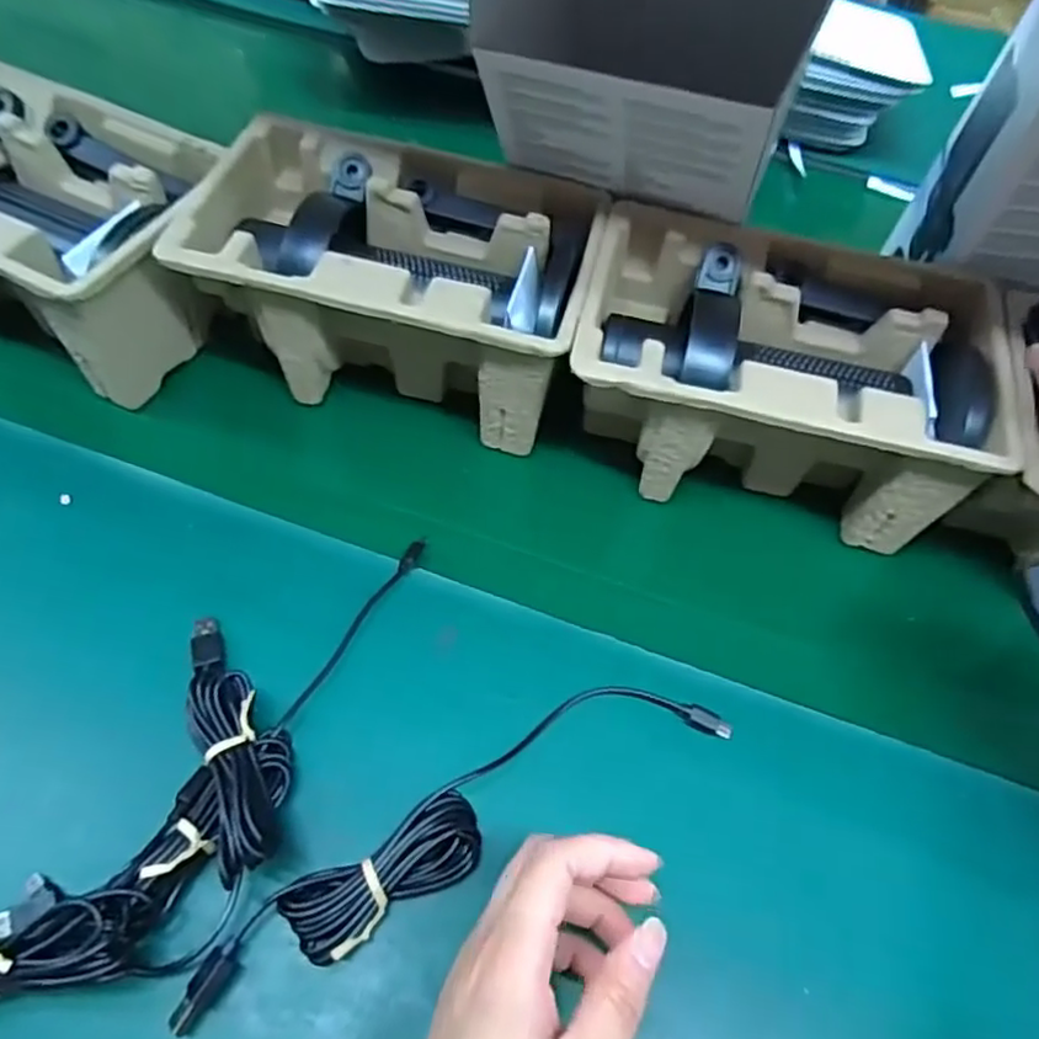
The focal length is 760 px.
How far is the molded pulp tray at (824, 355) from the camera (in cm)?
44.6
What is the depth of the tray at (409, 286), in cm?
46.5
